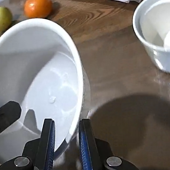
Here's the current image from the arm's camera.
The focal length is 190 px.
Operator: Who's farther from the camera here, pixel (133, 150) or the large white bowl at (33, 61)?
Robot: pixel (133, 150)
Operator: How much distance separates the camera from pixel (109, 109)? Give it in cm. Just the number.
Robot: 23.7
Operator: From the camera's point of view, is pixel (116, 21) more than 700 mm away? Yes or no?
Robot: No
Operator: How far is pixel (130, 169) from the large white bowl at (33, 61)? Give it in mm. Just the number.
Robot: 133
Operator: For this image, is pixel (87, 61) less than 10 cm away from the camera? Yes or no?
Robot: No
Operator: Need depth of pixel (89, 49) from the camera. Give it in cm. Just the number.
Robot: 29.6
